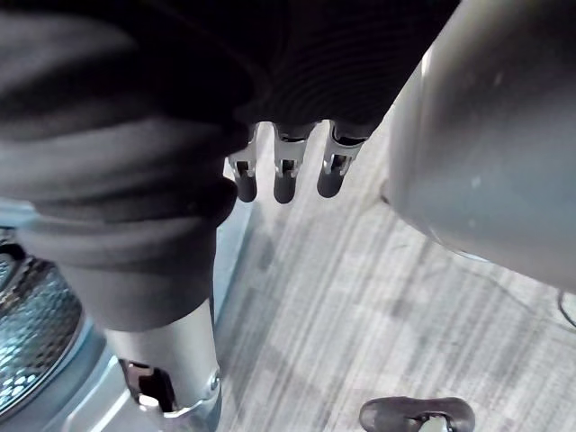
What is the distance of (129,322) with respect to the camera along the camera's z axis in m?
0.052

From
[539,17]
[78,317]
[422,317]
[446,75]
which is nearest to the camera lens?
[539,17]

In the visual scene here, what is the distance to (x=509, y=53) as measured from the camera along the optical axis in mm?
142

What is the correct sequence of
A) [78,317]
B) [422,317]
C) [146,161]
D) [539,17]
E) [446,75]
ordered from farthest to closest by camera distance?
[422,317], [78,317], [446,75], [539,17], [146,161]

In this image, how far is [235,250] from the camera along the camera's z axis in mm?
606

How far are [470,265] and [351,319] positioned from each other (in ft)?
0.753

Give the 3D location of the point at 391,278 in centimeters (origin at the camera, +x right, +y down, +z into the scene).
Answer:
(21.0, 9.7, 51.5)

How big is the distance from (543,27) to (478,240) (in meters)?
0.124

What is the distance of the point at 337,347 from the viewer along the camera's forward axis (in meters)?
0.547

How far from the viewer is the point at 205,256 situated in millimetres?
57

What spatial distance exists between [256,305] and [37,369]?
382 mm

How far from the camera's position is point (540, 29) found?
12.7cm

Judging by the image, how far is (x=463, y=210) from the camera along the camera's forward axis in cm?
18.7

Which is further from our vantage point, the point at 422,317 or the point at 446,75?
the point at 422,317

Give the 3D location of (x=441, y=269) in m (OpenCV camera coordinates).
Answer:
(0.285, 0.075, 0.484)

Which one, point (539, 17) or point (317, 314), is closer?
point (539, 17)

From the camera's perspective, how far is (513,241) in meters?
0.164

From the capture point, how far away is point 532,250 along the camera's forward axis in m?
0.157

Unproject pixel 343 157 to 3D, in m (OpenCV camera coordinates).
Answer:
(0.030, -0.033, 0.132)

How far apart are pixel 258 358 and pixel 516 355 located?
1.550ft

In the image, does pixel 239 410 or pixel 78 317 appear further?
pixel 239 410

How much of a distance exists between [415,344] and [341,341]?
13.3 centimetres

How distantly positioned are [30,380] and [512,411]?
708 millimetres
